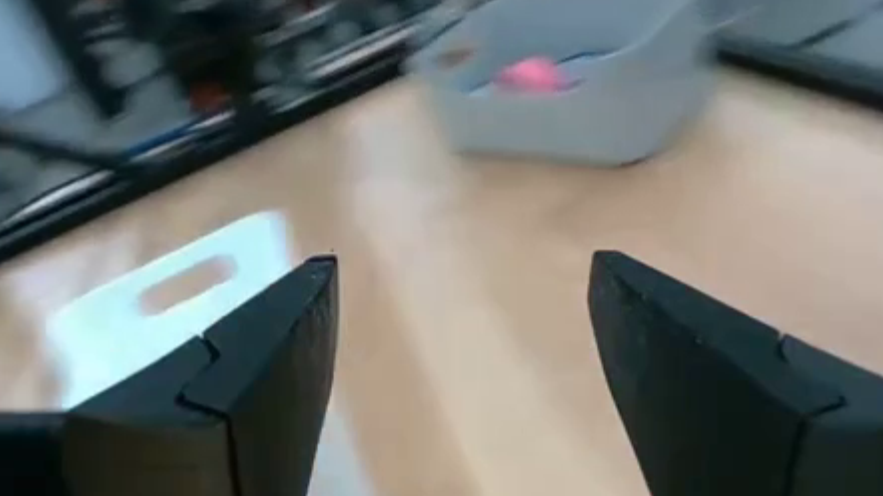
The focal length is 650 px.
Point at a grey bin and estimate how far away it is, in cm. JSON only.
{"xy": [622, 27], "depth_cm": 51.9}
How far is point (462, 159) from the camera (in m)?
0.522
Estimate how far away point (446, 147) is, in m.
0.552
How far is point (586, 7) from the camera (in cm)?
53.4
